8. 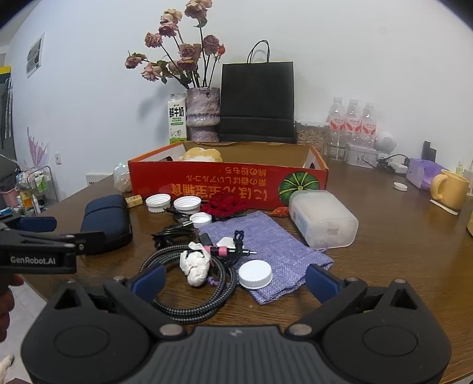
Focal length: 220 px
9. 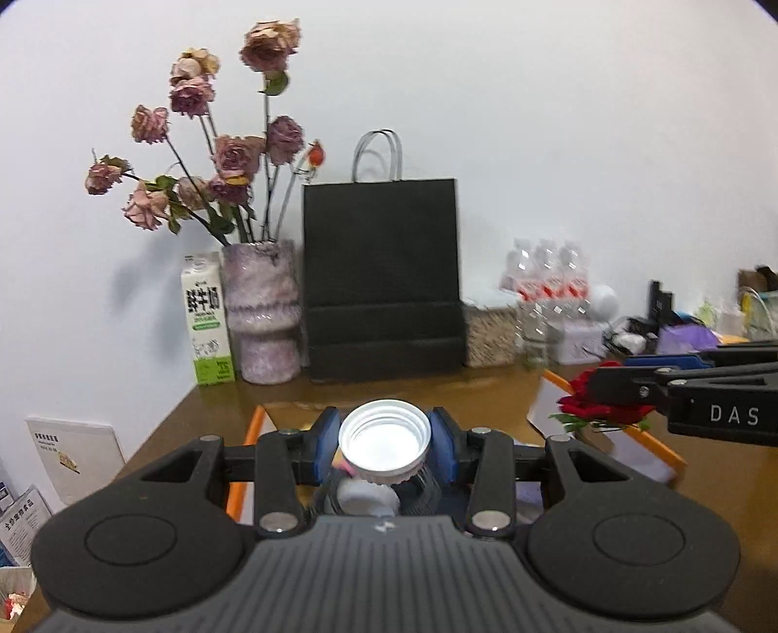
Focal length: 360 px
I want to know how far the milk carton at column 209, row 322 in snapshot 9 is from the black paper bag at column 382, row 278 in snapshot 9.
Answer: My estimate is 12.3 inches.
